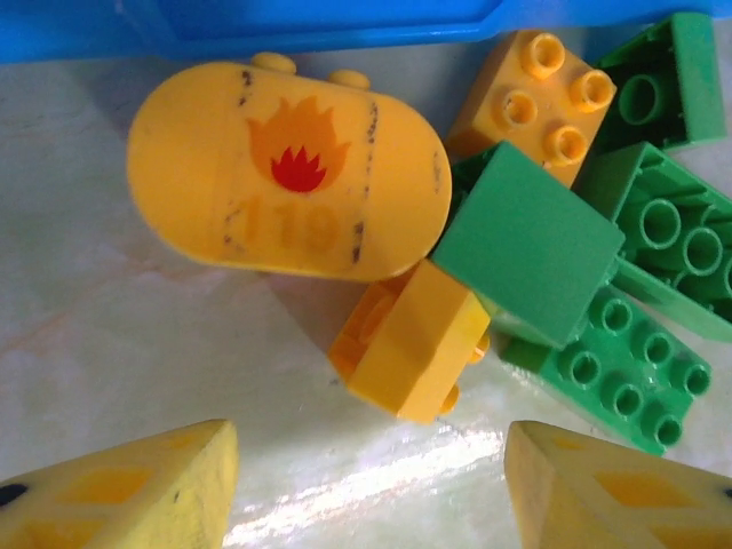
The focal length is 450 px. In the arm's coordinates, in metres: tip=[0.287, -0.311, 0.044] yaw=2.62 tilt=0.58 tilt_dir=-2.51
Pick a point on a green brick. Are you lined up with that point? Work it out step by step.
Green brick: pixel (522, 243)
Going straight down, the gripper lands at: (371, 414)
Error right in the picture ≈ 0.033 m
Error up in the picture ≈ 0.037 m
Picture right, in the arm's axes = (cos(yaw), sin(yaw)) = (cos(2.62), sin(2.62)) = (-0.867, 0.498)
Picture up, in the arm's axes = (-sin(yaw), cos(yaw)) = (-0.498, -0.867)
Move = error right * picture right + error up * picture up = 0.033 * (-0.867, 0.498) + 0.037 * (-0.498, -0.867) = (-0.047, -0.016) m
Target = tip + move = (0.287, -0.311) + (-0.047, -0.016) = (0.240, -0.327) m
Length of the move = sqrt((-0.047)^2 + (-0.016)^2) = 0.050 m
Lined up (within 0.02 m)? 0.050 >= 0.02, so no
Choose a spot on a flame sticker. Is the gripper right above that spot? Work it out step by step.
Flame sticker: pixel (299, 154)
Going straight down, the gripper lands at: (371, 414)
Error right in the picture ≈ -0.017 m
Error up in the picture ≈ 0.053 m
Picture right, in the arm's axes = (cos(yaw), sin(yaw)) = (cos(2.62), sin(2.62)) = (-0.867, 0.498)
Picture up, in the arm's axes = (-sin(yaw), cos(yaw)) = (-0.498, -0.867)
Move = error right * picture right + error up * picture up = -0.017 * (-0.867, 0.498) + 0.053 * (-0.498, -0.867) = (-0.012, -0.054) m
Target = tip + move = (0.287, -0.311) + (-0.012, -0.054) = (0.275, -0.365) m
Length of the move = sqrt((-0.012)^2 + (-0.054)^2) = 0.055 m
Lined up (within 0.02 m)? 0.055 >= 0.02, so no
